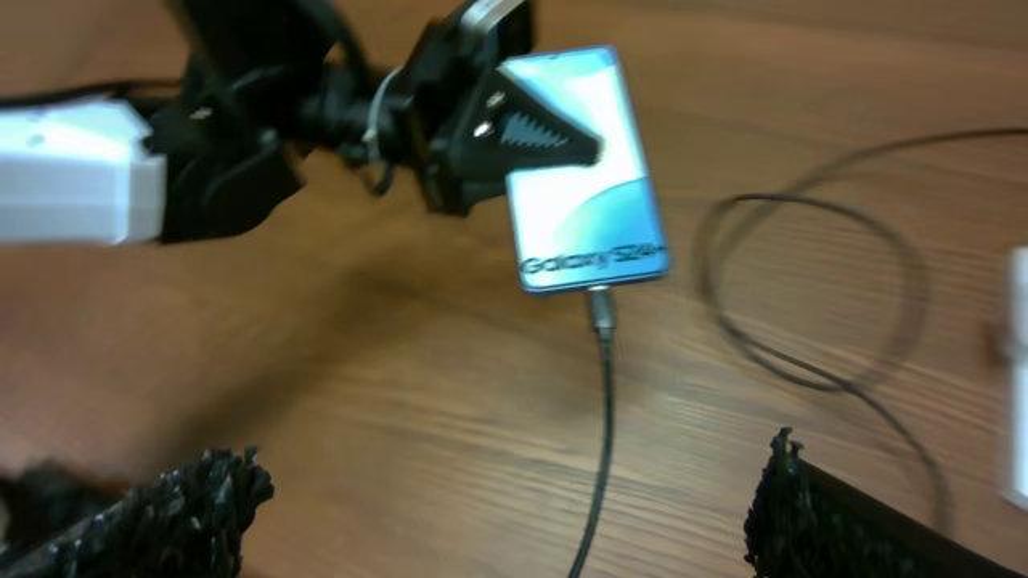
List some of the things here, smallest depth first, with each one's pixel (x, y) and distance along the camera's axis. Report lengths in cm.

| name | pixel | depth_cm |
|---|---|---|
| black charging cable | [599, 301] | 25.9 |
| white plastic object | [1019, 293] | 41.5 |
| black charging cable | [726, 225] | 50.1 |

